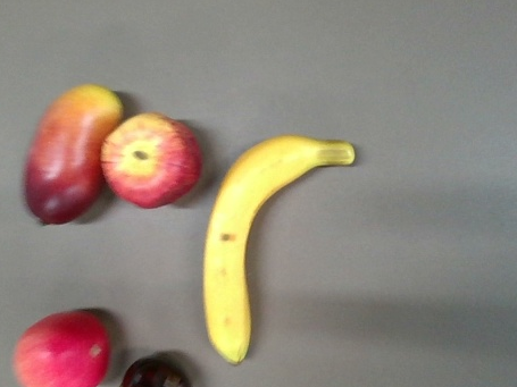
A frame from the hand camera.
How should the apple at column 151, row 153 be displaced, using the camera's left/right, up/down and forward/back directions, so that it sits where the banana at column 270, row 165 is? Give it in millimeters. No need to be exact.
=> 85 to the right, 7 down and 7 forward
In this gripper camera view, is the apple at column 151, row 153 too wide to fit between fingers that open to 60 millimeters? Return a boolean.
=> true
